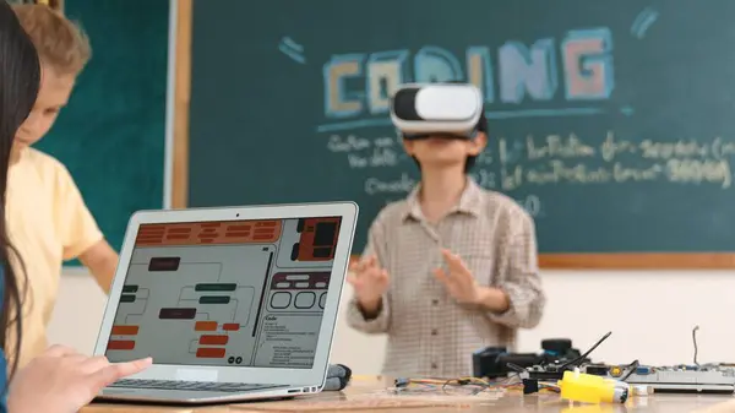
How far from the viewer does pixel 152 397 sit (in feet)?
3.70

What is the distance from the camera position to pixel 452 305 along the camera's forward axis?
225 centimetres

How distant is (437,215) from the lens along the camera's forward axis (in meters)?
2.36

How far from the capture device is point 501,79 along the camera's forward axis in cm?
284

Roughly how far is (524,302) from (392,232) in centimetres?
42

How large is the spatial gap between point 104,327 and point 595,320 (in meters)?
1.65

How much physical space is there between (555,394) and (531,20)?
1.74m

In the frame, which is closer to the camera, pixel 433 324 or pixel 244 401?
pixel 244 401

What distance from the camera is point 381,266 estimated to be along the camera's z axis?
2424 mm

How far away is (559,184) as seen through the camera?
2766 mm

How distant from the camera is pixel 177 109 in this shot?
325 centimetres

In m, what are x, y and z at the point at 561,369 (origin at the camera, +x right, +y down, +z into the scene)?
(0.27, 0.23, 1.38)

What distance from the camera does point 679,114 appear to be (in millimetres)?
2646

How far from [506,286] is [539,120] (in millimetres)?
768

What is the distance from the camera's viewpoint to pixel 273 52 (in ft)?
10.4

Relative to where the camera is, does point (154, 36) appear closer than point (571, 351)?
No

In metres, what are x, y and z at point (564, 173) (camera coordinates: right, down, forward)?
(0.55, -0.09, 2.76)

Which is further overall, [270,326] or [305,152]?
[305,152]

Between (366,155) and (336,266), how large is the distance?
1706 mm

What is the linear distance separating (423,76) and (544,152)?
0.44 metres

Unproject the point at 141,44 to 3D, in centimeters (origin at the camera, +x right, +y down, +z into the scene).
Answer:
(-76, -54, 332)

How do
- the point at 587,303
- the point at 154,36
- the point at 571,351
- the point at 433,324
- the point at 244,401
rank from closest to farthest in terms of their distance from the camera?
the point at 244,401 → the point at 571,351 → the point at 433,324 → the point at 587,303 → the point at 154,36

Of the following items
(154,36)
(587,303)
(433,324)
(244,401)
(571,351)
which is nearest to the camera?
(244,401)
